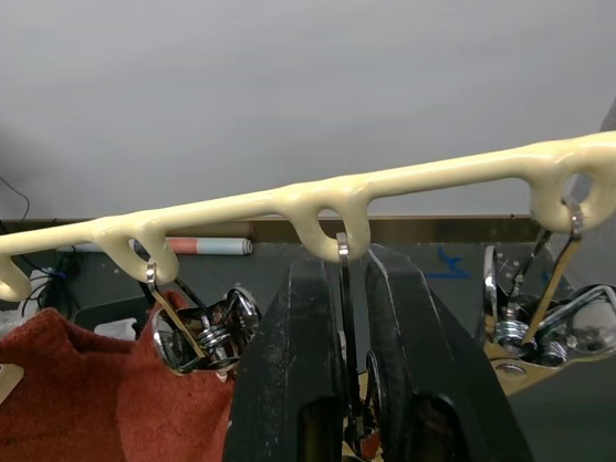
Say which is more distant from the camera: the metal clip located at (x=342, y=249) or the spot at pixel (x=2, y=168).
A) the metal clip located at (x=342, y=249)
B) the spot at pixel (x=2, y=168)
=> B
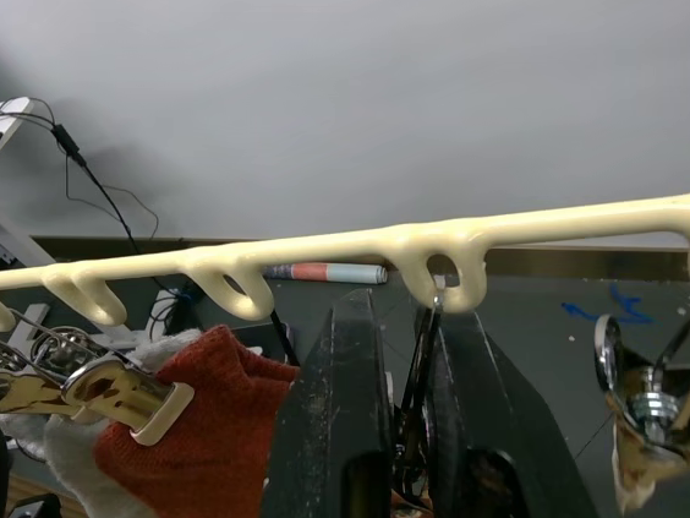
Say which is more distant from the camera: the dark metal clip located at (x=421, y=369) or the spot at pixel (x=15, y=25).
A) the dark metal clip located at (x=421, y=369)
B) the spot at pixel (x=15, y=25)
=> B
